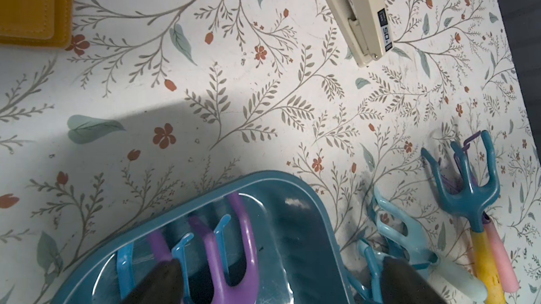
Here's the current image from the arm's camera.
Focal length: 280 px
With the pink handle fixed, is moving the gripper to the right what it would take to align them? Answer: yes
Determine whether a 10 cm forward translation of the gripper moves the fingertips beyond the point level with the pink handle. Answer: no
